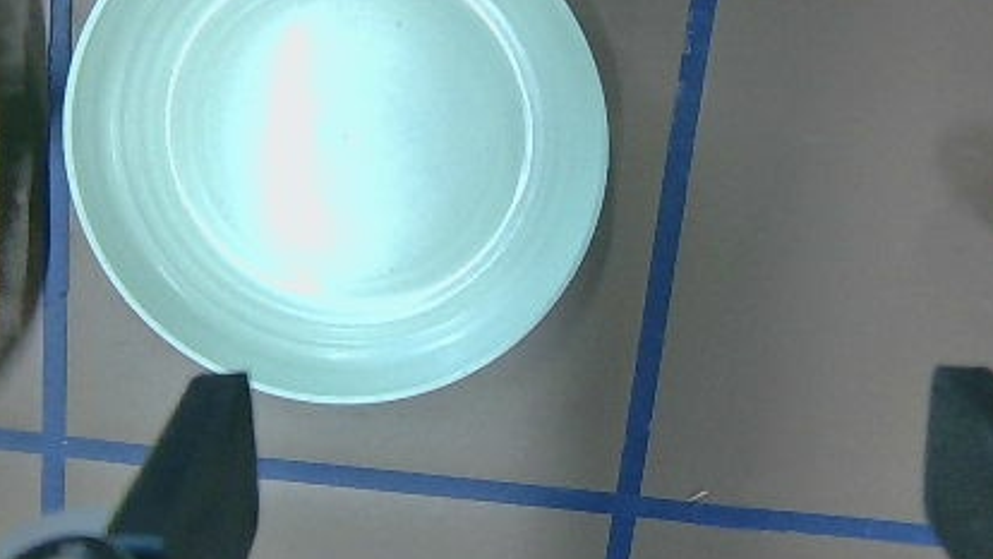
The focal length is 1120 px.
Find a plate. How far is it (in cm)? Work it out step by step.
Location: (336, 109)
Opposite edges: (65, 137), (608, 137)
Apparent size = 608 - 65 = 543 px
True size: about 19.6 cm
Distance = focal length * true size / apparent size = 1120 * 19.6 / 543 = 40.4 cm
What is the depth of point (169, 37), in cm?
40.9
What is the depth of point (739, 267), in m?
0.443
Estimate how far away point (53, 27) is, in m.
0.423
